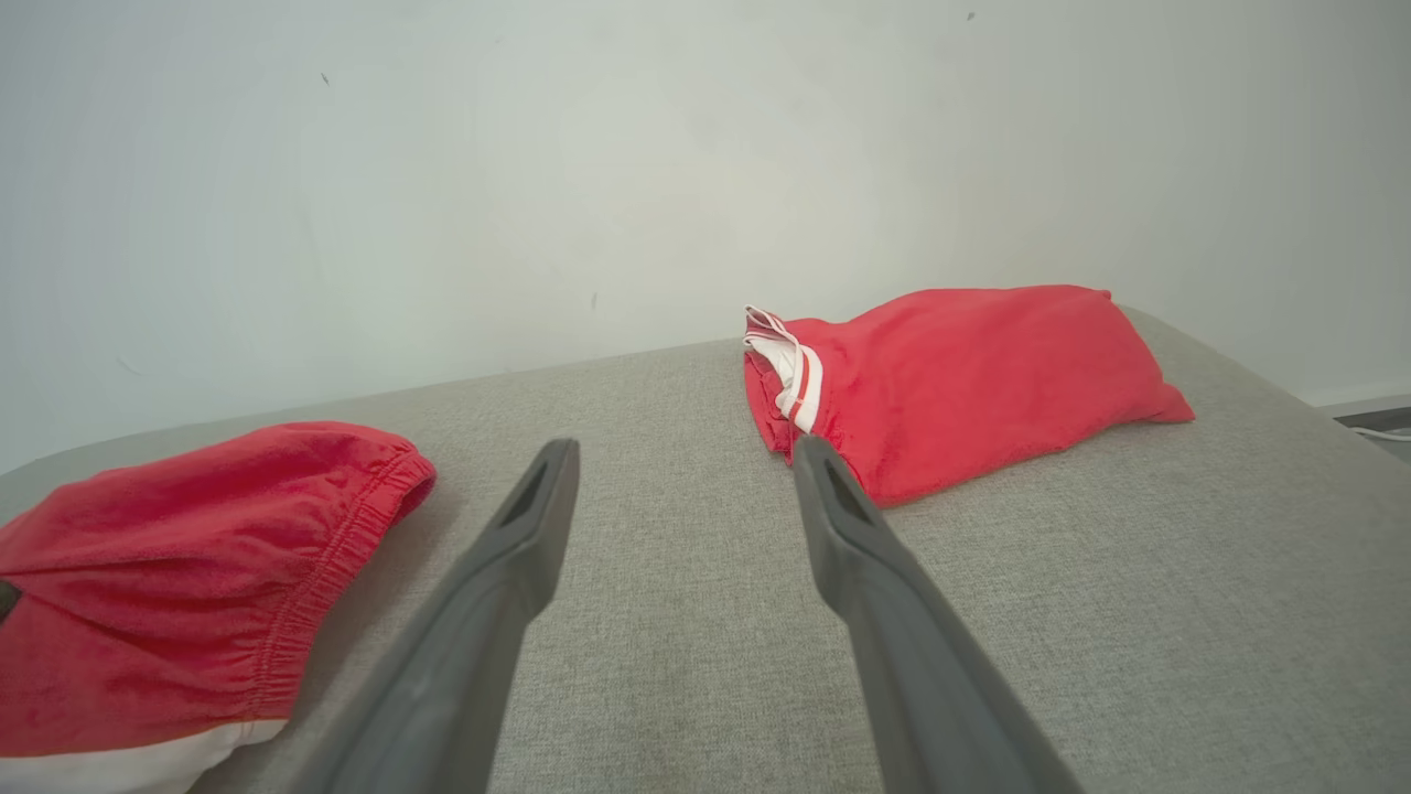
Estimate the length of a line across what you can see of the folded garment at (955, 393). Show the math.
Actual size ~ 20.5 cm
Edge pixels: (752, 413), (1162, 373)
Size in the image = sqrt((1162 - 752)**2 + (413 - 373)**2) = 412 px
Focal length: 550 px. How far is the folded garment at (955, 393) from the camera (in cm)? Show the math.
Distance = focal length * actual size / size in the image = 550 * 20.5 / 412 = 27.4 cm
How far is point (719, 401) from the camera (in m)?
0.326
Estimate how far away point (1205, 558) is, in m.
0.193
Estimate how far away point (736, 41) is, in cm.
44.6
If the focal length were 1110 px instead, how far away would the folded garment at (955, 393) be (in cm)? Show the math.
Distance = focal length * actual size / size in the image = 1110 * 20.5 / 412 = 55.2 cm
